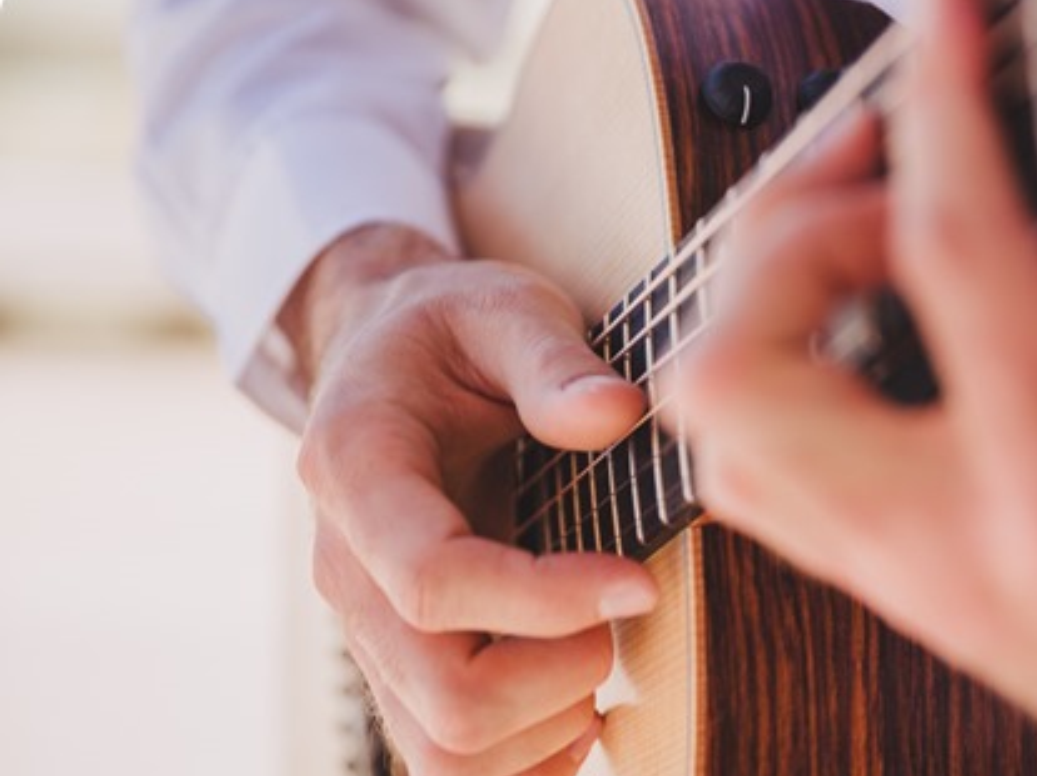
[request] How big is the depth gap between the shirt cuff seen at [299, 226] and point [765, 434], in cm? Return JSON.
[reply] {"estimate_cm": 31}
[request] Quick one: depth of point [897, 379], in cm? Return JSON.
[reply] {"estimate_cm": 43}
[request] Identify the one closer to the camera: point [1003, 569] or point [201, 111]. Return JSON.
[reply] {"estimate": "point [1003, 569]"}
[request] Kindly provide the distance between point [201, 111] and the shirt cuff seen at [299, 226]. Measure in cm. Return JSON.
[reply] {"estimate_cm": 8}
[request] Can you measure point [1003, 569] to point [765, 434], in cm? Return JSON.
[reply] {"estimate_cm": 5}
